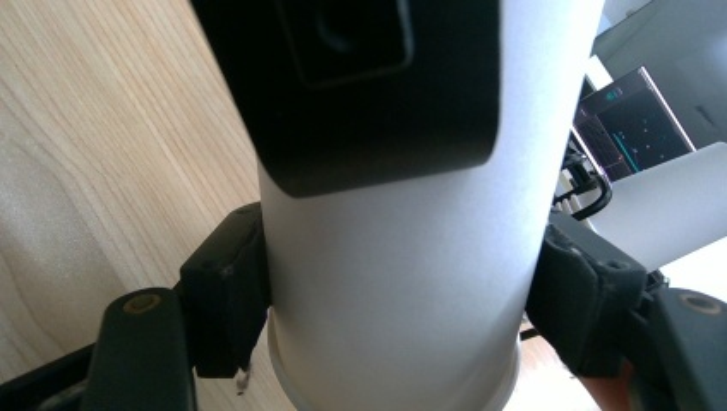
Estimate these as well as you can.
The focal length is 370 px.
How far off is the cup at pixel (395, 257) from whoever took this picture? Tell me briefly. -> Approximately 59 millimetres.
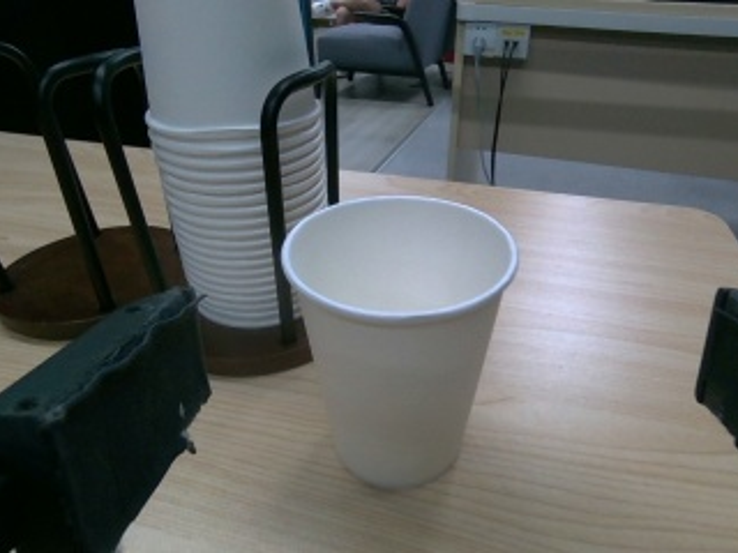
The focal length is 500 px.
How far off is the surface at (453, 252) from whoever took this picture? Tell me briefly. -> Approximately 189 millimetres.
